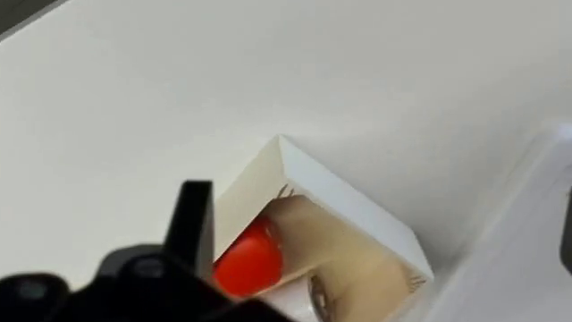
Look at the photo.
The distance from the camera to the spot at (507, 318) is fifty-four centimetres.
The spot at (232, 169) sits forty-seven centimetres from the camera.
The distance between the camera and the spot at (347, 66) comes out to forty-four centimetres.
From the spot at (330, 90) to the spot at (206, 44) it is nine centimetres.
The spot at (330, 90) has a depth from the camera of forty-five centimetres.
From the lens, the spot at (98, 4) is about forty centimetres away.
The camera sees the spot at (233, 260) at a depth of forty-four centimetres.
